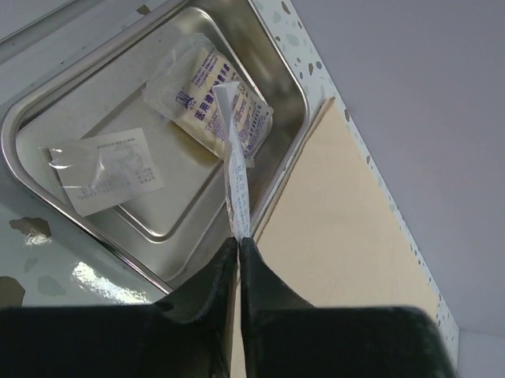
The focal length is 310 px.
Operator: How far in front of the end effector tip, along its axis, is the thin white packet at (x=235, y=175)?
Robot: 1.9 cm
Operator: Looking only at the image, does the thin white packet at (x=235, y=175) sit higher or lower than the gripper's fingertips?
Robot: higher
